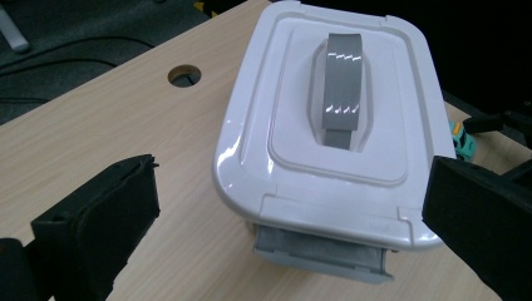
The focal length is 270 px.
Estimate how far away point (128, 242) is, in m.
0.07
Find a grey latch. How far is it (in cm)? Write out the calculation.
Position in the image: (344, 44)
Opposite edges: (338, 147), (346, 34)
Span in the image = √((346 - 338)² + (147 - 34)²) = 113 px
Actual span ≈ 8.2 cm
Distance from the camera = focal length · actual span / span in the image = 270 · 8.2 / 113 = 19.6 cm
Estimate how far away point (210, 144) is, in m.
0.34
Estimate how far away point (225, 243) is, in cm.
28.2
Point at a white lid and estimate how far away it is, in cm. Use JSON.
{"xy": [300, 184], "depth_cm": 17.8}
